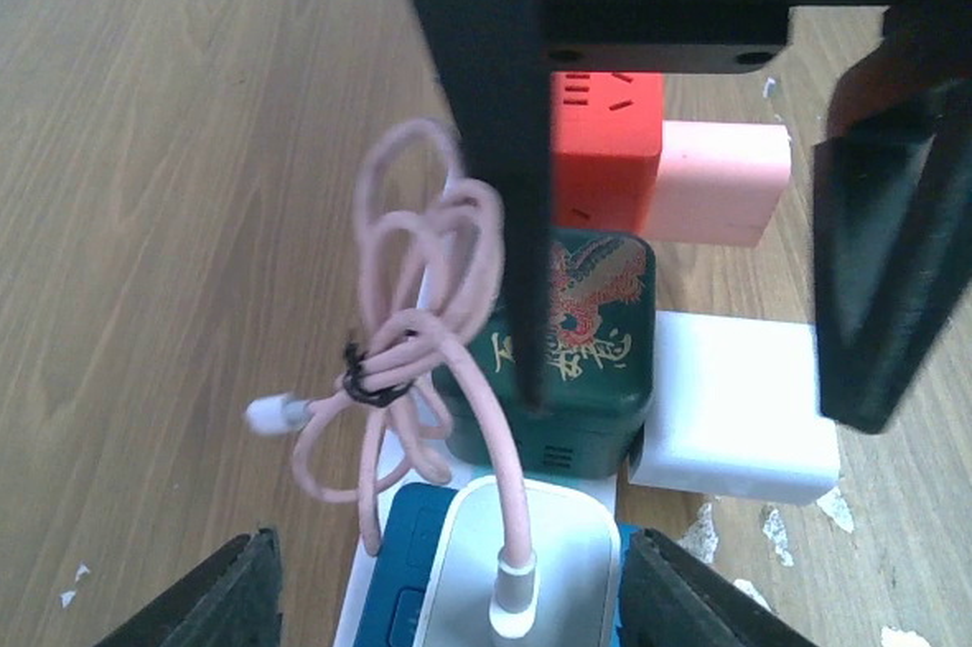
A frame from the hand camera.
Should an alarm that triggers when the dark green adapter is right of the gripper in the camera view stay silent?
Options: no | yes
no
Compared with the spot now at the image centre, does the pink block at column 725, row 170 slip out of the picture earlier or later when the camera turns right?
Options: later | earlier
later
If you rotated this photo by 180 degrees, would the pink block at column 725, row 170 be the higher of the two, compared with the dark green adapter?
Options: no | yes
no
